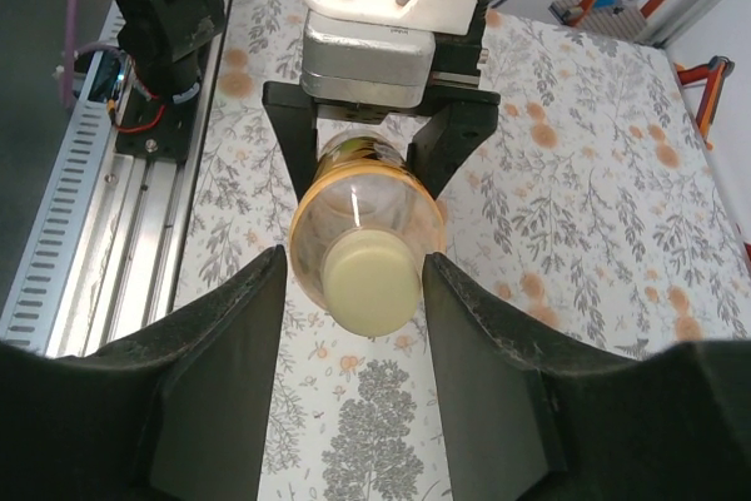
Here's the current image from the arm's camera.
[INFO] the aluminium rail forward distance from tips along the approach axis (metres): 0.211
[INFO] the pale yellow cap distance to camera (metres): 0.147
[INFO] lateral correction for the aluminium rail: left
